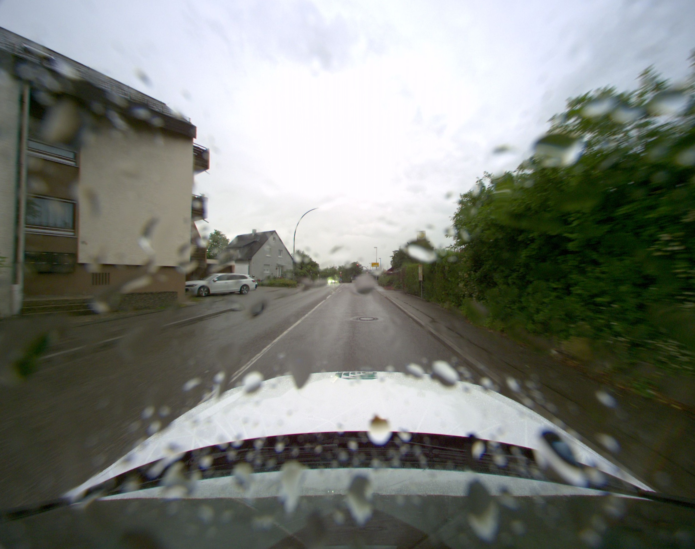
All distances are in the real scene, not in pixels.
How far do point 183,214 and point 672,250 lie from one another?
52.1 ft

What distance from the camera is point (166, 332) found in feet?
23.8

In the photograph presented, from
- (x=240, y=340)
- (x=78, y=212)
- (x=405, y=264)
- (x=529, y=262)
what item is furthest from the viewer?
(x=405, y=264)

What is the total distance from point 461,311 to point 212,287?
14843mm

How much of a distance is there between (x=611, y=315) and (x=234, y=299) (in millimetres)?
16229

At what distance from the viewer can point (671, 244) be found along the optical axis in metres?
2.89

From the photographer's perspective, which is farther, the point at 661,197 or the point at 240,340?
the point at 240,340

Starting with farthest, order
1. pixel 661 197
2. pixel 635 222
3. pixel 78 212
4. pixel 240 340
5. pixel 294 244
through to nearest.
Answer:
pixel 294 244, pixel 78 212, pixel 240 340, pixel 635 222, pixel 661 197

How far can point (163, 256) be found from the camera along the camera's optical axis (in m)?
12.3

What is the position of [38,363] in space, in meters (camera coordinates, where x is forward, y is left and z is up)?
(4.60, 5.54, -1.57)

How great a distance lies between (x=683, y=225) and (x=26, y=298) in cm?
1484

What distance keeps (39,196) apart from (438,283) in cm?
1538

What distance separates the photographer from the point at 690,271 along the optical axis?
109 inches

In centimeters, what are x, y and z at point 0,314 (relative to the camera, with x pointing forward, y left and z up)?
(591, 800, -92)

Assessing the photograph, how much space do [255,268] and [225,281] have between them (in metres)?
23.5

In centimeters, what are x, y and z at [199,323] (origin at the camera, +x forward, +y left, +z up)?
(859, 504, -166)

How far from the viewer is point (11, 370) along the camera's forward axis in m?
4.25

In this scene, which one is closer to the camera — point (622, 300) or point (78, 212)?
point (622, 300)

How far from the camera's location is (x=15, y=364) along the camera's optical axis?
4420mm

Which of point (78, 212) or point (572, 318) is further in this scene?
point (78, 212)

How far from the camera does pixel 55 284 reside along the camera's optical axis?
9.62 meters

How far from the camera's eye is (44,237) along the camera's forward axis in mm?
9401

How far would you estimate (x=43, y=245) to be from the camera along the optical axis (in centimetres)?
939
